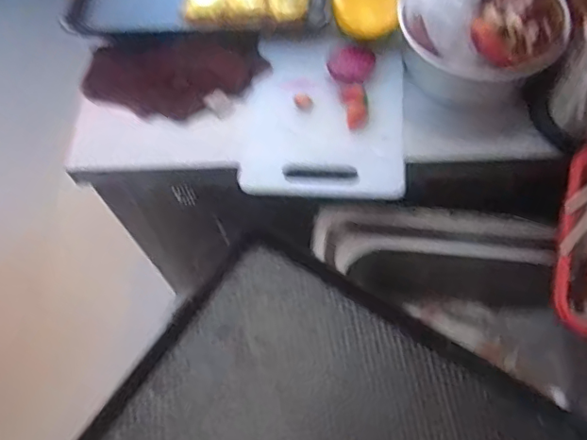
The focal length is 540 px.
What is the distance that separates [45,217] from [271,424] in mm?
1346

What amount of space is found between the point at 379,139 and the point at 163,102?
306 mm

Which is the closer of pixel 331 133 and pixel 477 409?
pixel 477 409

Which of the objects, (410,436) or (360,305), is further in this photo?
(360,305)

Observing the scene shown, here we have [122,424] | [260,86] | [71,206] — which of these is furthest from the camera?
[71,206]

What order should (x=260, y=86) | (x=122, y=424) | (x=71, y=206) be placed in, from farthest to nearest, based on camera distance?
(x=71, y=206) > (x=260, y=86) > (x=122, y=424)

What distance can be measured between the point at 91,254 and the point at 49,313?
0.711 ft

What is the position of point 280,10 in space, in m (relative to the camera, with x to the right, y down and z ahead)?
(-0.018, -0.302, 0.780)

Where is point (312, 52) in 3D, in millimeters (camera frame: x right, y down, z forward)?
(27, -238, 767)

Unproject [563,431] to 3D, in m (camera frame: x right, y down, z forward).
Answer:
(0.313, 0.244, 0.624)

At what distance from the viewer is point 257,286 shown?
69.6cm

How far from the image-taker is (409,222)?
0.755 m

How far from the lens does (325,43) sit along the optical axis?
0.769 metres

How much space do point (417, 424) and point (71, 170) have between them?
0.552 meters

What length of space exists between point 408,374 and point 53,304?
1365 millimetres

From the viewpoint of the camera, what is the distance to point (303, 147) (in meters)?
0.715

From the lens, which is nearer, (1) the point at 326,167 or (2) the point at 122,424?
(2) the point at 122,424

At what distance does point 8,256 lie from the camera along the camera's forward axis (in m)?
1.668

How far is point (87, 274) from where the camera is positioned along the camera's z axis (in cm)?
171.5

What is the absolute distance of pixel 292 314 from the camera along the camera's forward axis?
0.687 metres

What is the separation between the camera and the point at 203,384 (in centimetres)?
65.0

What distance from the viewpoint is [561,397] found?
2.576 ft

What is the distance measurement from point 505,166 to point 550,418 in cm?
31.2
